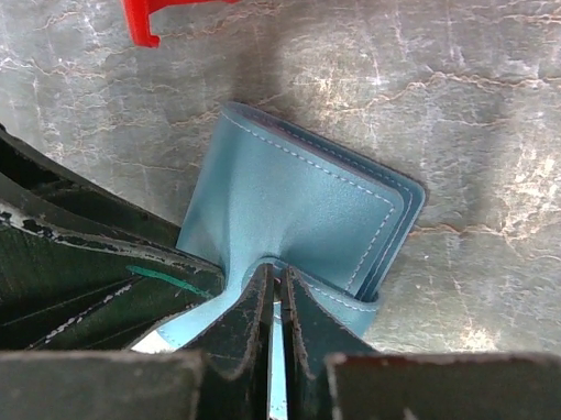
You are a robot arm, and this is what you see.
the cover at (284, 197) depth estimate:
0.149 m.
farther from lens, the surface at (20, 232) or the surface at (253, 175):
The surface at (253, 175).
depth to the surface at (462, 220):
0.145 m.
